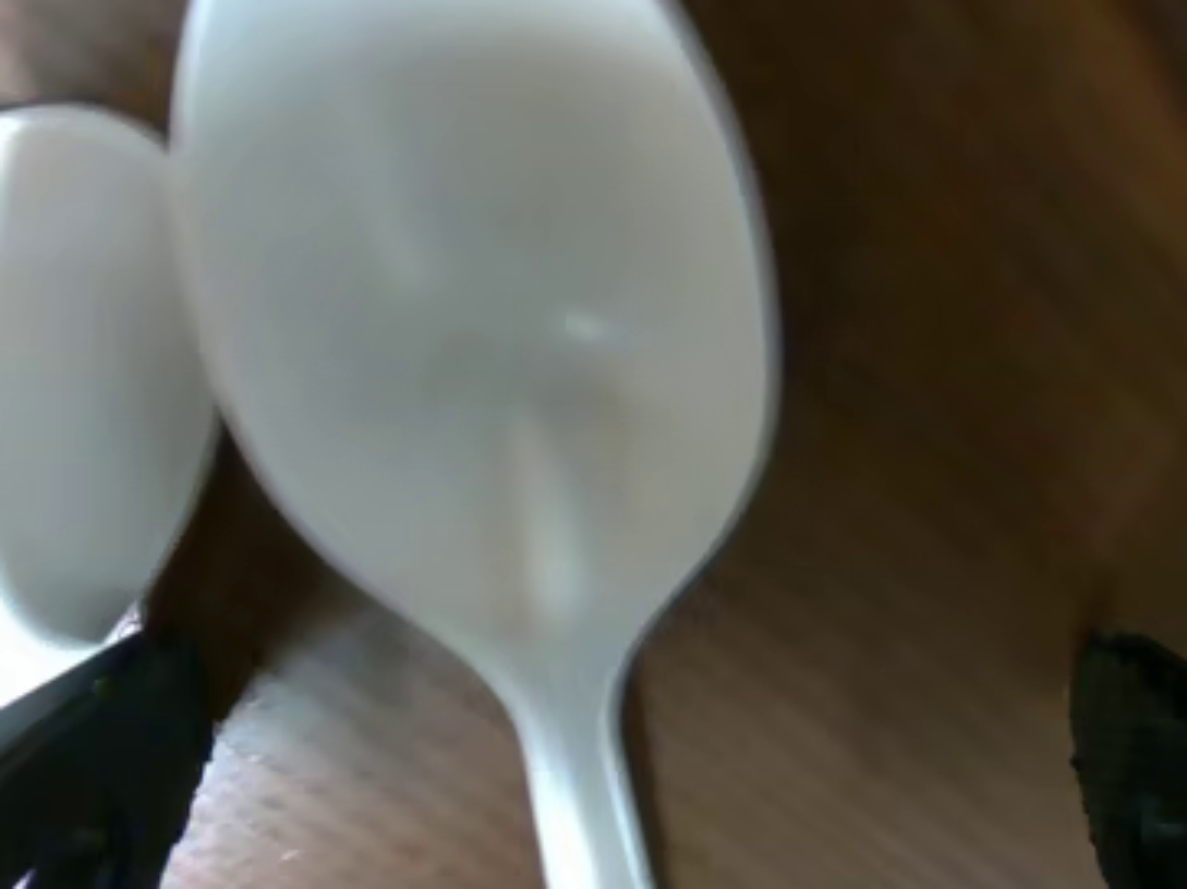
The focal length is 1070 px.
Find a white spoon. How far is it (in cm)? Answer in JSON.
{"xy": [469, 227], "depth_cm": 6.9}
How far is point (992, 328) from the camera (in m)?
0.085
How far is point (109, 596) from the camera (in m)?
0.091
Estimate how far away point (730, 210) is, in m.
0.067
